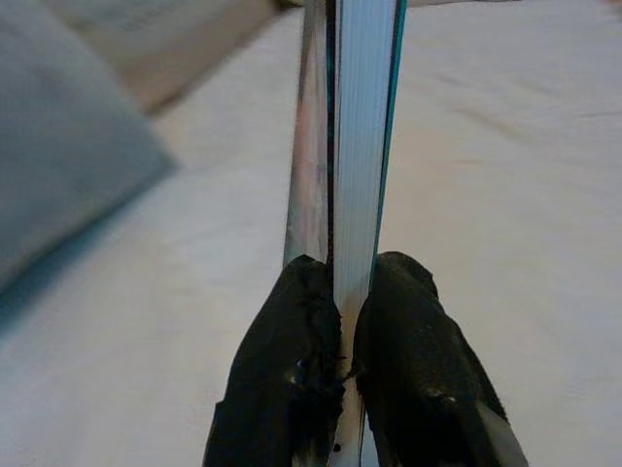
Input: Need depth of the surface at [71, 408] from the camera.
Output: 240 mm
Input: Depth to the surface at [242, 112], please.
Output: 522 mm
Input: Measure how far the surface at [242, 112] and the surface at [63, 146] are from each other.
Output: 246 mm
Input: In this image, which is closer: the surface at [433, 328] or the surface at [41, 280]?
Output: The surface at [433, 328]
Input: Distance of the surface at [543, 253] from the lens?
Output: 314 mm
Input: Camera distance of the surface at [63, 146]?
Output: 321 mm
